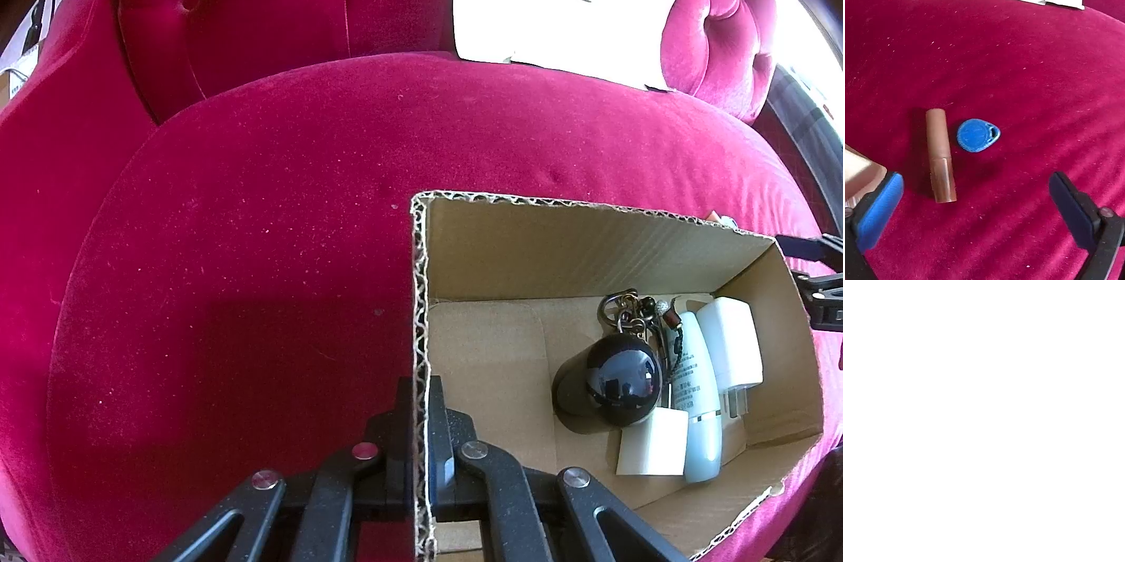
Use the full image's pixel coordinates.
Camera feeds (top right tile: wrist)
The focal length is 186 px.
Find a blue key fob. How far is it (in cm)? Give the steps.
Location: (976, 135)
Opposite edges: (958, 126), (993, 144)
Apparent size = √((993 − 958)² + (144 − 126)²) = 39 px
Physical size ≈ 3.1 cm
Distance = focal length × physical size / apparent size = 186 × 3.1 / 39 = 14.8 cm
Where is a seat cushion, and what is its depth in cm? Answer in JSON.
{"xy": [1071, 90], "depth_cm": 16.6}
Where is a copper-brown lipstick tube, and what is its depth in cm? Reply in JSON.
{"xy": [940, 155], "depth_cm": 13.5}
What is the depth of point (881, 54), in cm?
19.0
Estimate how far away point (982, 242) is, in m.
0.12
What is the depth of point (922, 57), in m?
0.18
